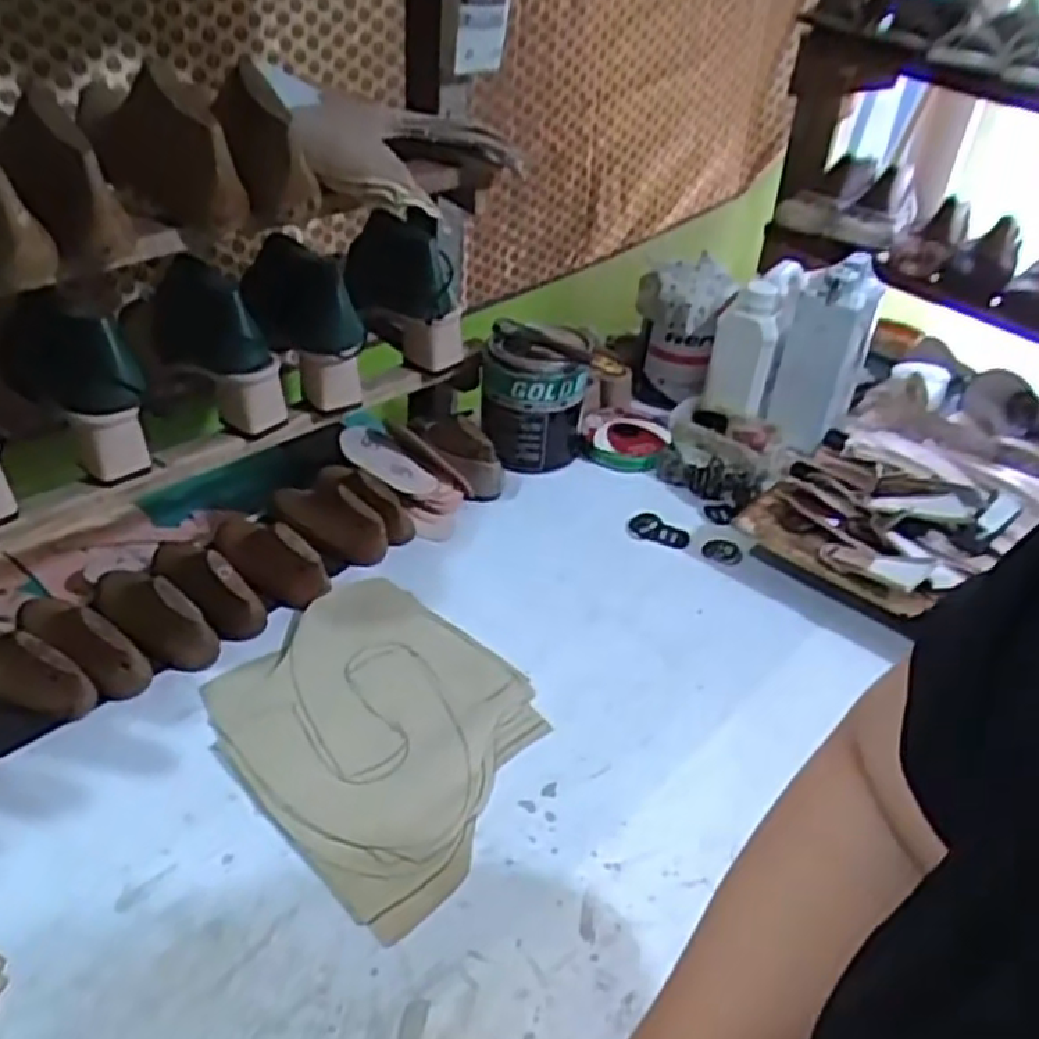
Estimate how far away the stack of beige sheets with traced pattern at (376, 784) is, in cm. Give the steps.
Opposite edges: (207, 682), (413, 930)
Real size ~ 24.6 cm
Apparent size = sqrt((413 - 207)**2 + (930 - 682)**2) = 322 px
Focal length ~ 950 px
Depth = focal length * real size / apparent size = 950 * 24.6 / 322 = 72.6 cm
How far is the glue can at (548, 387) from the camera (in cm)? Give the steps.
Opposite edges: (541, 325), (541, 473)
Real size ~ 15.4 cm
Apparent size = 473 - 325 = 148 px
Depth = focal length * real size / apparent size = 950 * 15.4 / 148 = 98.9 cm
